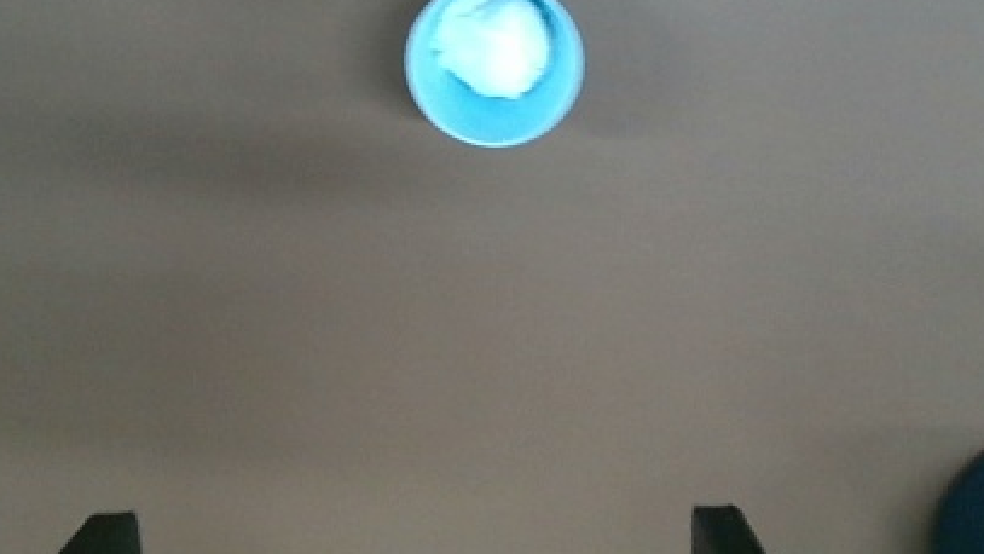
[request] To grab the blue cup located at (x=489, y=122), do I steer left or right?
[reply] right
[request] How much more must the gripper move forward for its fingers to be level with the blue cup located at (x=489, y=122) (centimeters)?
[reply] 30.2 cm
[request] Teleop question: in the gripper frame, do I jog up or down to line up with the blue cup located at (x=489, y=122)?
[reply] up
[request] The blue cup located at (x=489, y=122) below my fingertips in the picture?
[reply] no
